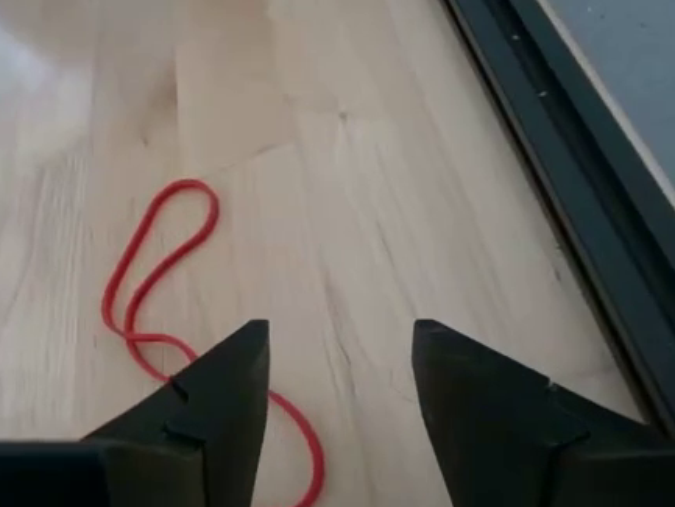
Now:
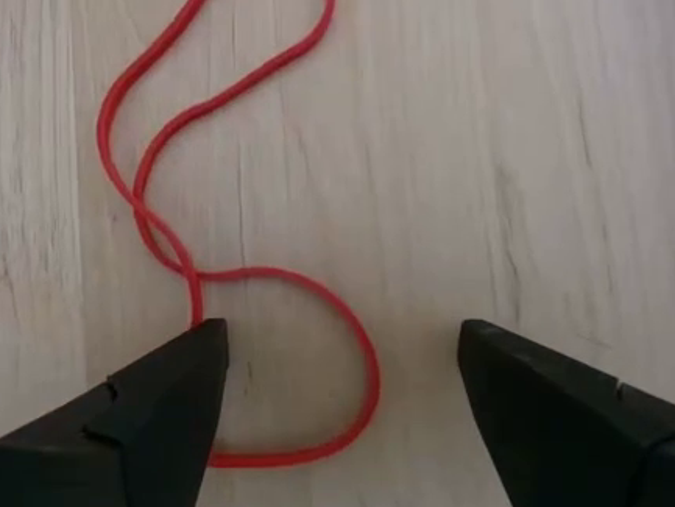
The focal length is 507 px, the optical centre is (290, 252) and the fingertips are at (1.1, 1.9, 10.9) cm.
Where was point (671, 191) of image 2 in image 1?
[460, 267]
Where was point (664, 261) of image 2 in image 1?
[467, 319]
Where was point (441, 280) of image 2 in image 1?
[294, 373]
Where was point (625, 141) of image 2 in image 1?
[417, 241]
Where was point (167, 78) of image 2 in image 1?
[128, 277]
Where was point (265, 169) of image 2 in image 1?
[178, 319]
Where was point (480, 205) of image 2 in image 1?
[317, 314]
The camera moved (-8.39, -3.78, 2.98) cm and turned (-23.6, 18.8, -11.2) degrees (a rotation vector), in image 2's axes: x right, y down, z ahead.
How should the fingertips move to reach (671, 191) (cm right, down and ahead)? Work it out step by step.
Match in image 1: (460, 267)
Lens distortion: small
Without the rotation = (460, 267) rotated by (23.6, -18.8, 11.2) degrees = (306, 71)
Disparity in x = 306 - 671 = -365 px
Pixels from centre = 306 - 290 = 16 px
Depth = (focal length · move right - pixels from centre · move ahead) / disparity = (507 · (-8.39) - 16 · 2.98) / (-365) = (-4253.73 - 47.68) / (-365) = -4301.41 / (-365) = 11.8 cm
Right of the camera ≈ 9.0 cm
Down from the camera ≈ -1.5 cm
Offset = (right, down, depth) - fingertips = (9.0, -1.5, 11.8) - (1.1, 1.9, 10.9) = (7.9, -3.4, 0.9) cm
Between the fingers? no
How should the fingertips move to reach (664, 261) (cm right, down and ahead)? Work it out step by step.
Match in image 1: (467, 319)
Lens distortion: small
Without the rotation = (467, 319) rotated by (23.6, -18.8, 11.2) degrees = (299, 124)
Disparity in x = 299 - 664 = -365 px
Pixels from centre = 299 - 290 = 9 px
Depth = (focal length · move right - pixels from centre · move ahead) / disparity = (507 · (-8.39) - 9 · 2.98) / (-365) = (-4253.73 - 26.82) / (-365) = -4280.55 / (-365) = 11.7 cm
Right of the camera = (x - centre x) · depth / focal length = (664 - 290) · 11.7 / 507 = 8.6 cm
Down from the camera = (y - centre y) · depth / focal length = (261 - 252) · 11.7 / 507 = 0.2 cm
Offset = (right, down, depth) - fingertips = (8.6, 0.2, 11.7) - (1.1, 1.9, 10.9) = (7.5, -1.7, 0.8) cm
Between the fingers? no
